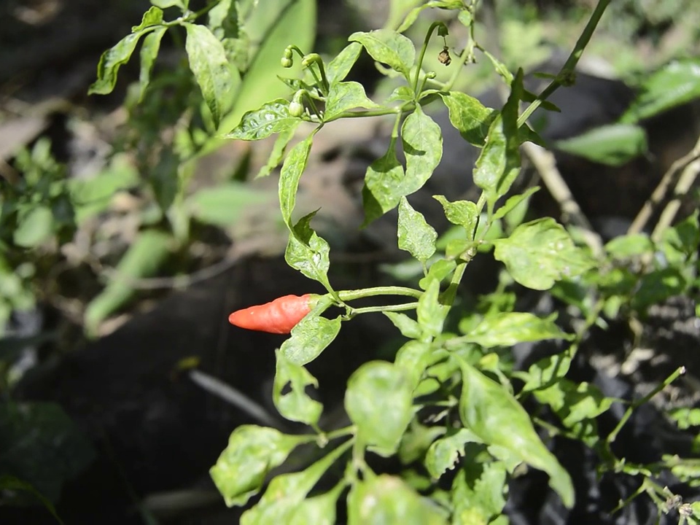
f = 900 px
Q: Width of the red chili pepper please. (Unit: mm) A rough figure will do.
A: 11 mm.
Q: Of the green leaf located at <508, 428> and the red chili pepper, which one is farther from the camera?
A: The red chili pepper.
